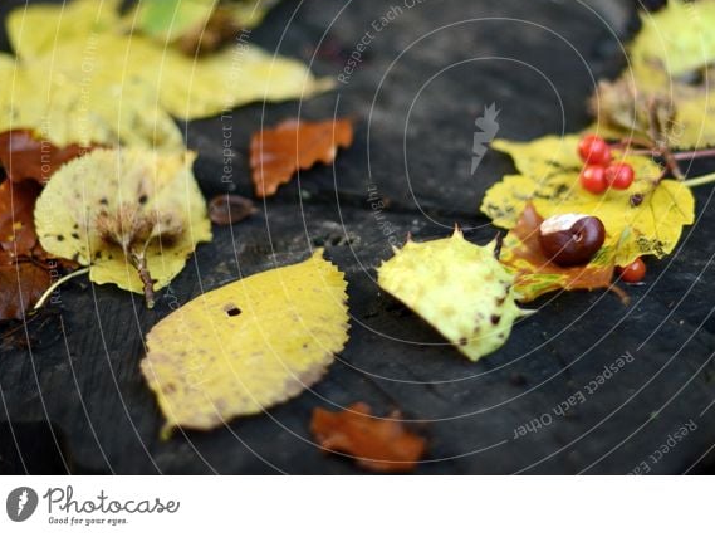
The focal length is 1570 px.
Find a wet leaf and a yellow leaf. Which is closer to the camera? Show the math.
Wet leaf: pixel (613, 208), depth ≈ 68.2 cm
Yellow leaf: pixel (157, 64), depth ≈ 77.2 cm
Comparison: 68.2 < 77.2
Answer: wet leaf
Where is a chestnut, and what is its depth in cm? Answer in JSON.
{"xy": [571, 238], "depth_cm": 64.3}
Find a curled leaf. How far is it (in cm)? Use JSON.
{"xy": [246, 345], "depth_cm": 62.3}
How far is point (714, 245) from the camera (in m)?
0.671
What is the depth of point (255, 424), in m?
0.601
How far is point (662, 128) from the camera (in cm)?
72.7
